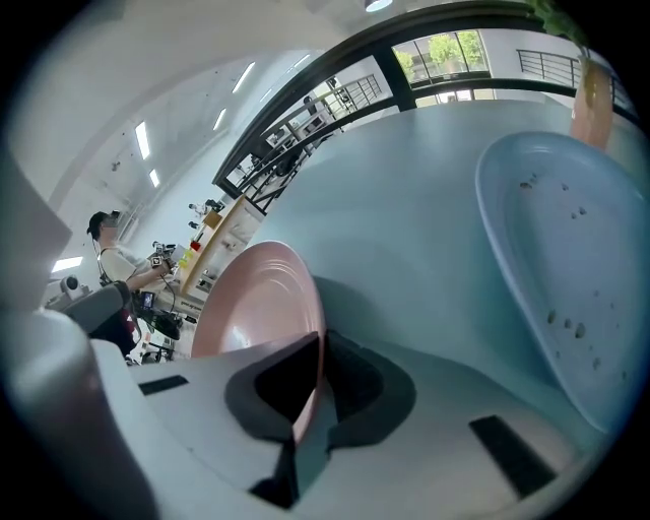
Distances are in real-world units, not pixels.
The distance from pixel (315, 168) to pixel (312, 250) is 0.28m.
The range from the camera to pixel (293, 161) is 2.18m.
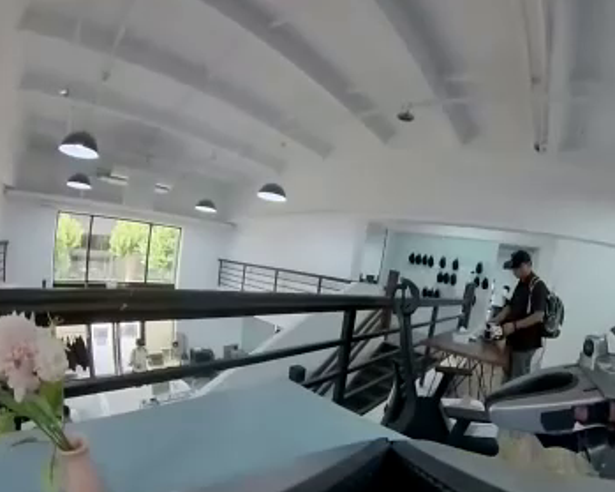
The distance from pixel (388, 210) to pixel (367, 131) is 1.53m.
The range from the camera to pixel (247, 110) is 4.55m.
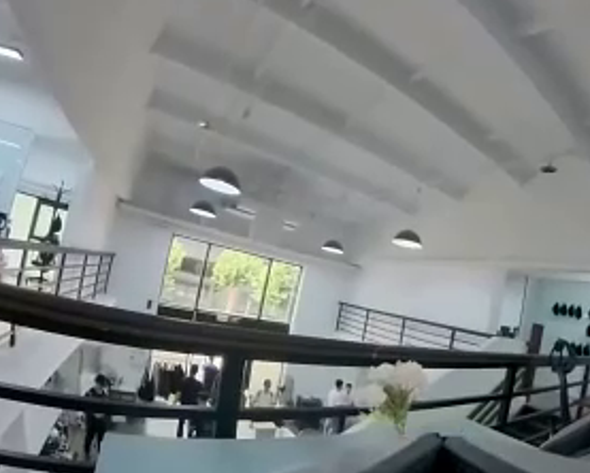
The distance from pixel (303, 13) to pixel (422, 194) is 4.33m.
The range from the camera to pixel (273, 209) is 7.21m.
